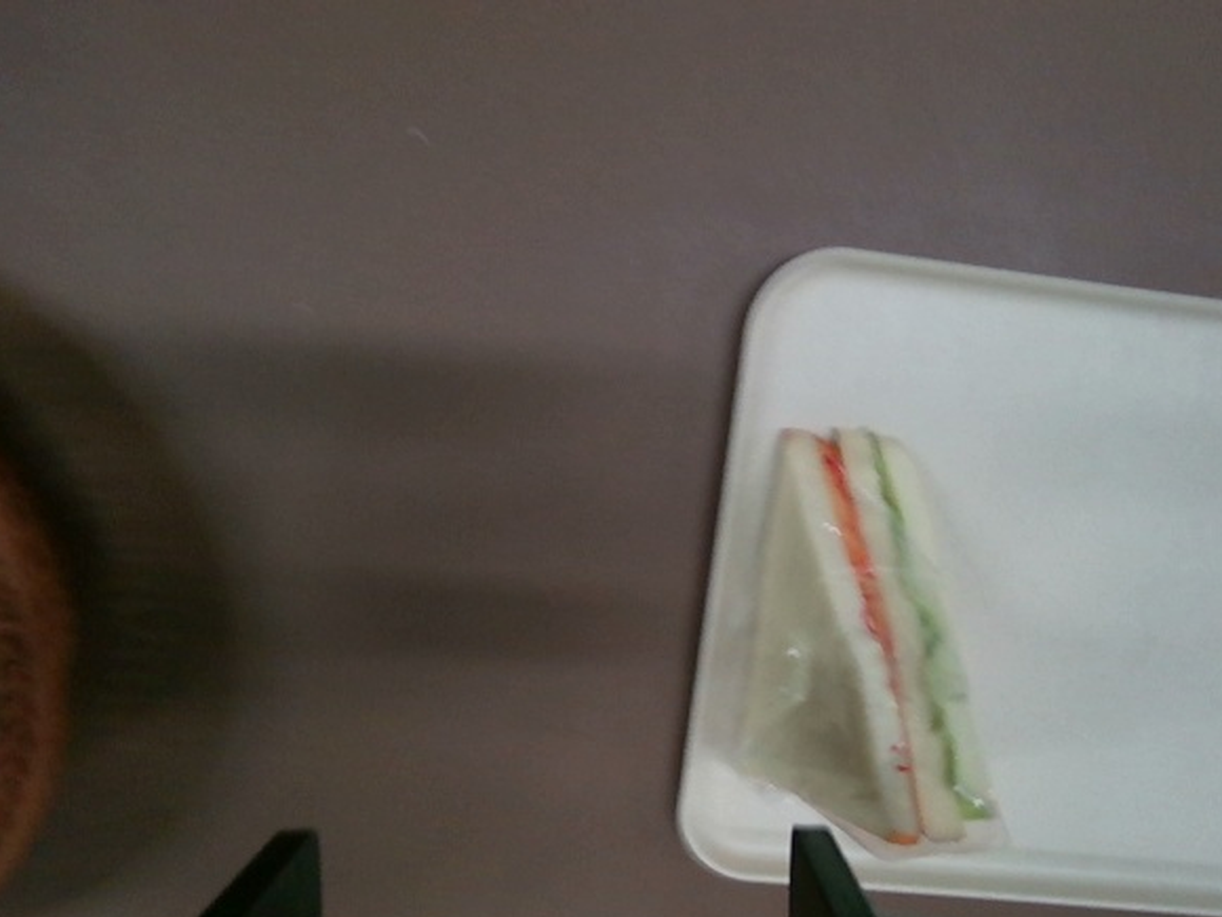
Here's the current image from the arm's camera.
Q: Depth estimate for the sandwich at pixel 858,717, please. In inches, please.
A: About 10.7 inches.
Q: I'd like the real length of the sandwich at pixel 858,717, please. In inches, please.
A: About 5.9 inches.
